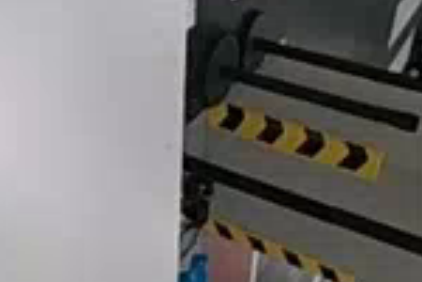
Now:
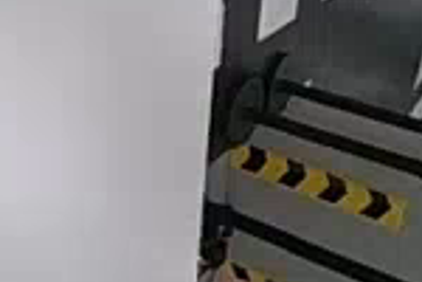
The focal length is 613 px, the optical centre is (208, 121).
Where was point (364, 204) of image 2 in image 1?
[342, 156]
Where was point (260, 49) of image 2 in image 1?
[234, 7]
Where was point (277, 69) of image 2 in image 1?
[251, 26]
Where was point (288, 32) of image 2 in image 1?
out of view
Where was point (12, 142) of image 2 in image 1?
out of view
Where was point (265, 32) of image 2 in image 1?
out of view
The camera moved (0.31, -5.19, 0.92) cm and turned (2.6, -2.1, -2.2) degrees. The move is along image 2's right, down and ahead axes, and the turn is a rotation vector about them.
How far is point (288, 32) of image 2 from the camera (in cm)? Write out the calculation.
Same point in image 1: out of view, so can't triangulate
Depth: about 298.1 cm
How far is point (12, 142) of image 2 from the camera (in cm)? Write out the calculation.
Same point in image 1: out of view, so can't triangulate
Depth: about 43.1 cm
